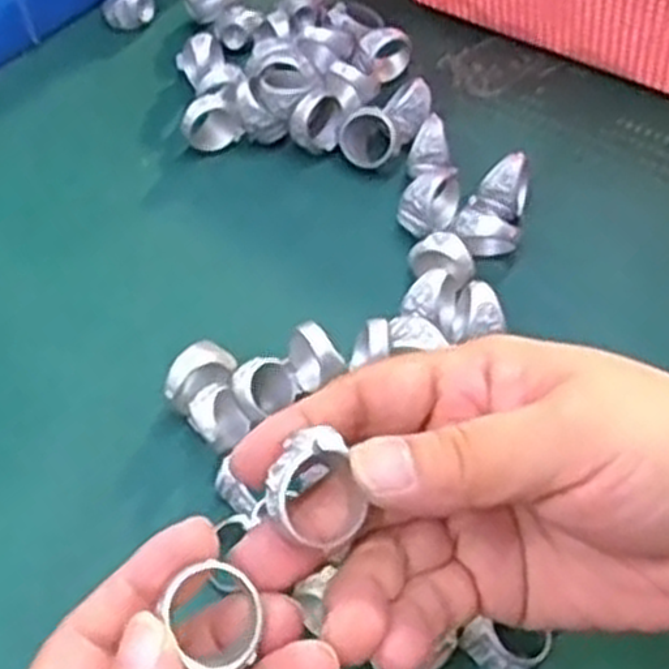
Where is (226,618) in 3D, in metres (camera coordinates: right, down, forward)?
(-0.028, 0.072, 0.257)

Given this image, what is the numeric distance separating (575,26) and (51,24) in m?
0.25

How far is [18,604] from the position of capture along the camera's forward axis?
1.103ft

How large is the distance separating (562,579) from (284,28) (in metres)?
0.29

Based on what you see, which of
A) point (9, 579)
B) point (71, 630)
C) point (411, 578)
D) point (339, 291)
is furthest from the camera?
point (339, 291)

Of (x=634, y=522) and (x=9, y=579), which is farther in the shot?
(x=9, y=579)

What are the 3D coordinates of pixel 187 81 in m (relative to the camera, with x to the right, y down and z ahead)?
(-0.070, -0.120, 0.468)

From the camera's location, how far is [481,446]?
0.25 meters

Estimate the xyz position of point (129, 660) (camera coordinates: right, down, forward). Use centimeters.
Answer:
(-4.6, 7.3, 22.4)

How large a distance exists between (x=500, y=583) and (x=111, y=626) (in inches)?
4.02

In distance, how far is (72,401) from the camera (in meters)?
0.38

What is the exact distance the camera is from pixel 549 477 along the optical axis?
24.3 centimetres

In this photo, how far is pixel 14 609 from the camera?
335mm

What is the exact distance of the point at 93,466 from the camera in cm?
36.1

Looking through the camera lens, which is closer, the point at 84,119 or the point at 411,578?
the point at 411,578

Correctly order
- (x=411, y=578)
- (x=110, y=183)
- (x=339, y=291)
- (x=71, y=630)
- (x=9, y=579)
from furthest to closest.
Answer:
(x=110, y=183) → (x=339, y=291) → (x=9, y=579) → (x=411, y=578) → (x=71, y=630)

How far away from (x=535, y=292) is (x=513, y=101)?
4.11 inches

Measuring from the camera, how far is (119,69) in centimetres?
48.3

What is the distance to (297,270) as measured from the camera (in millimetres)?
406

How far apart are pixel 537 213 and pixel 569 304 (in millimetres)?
43

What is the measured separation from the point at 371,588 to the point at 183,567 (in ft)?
0.15

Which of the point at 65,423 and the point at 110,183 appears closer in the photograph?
the point at 65,423

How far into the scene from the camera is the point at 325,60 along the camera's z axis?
44.9cm
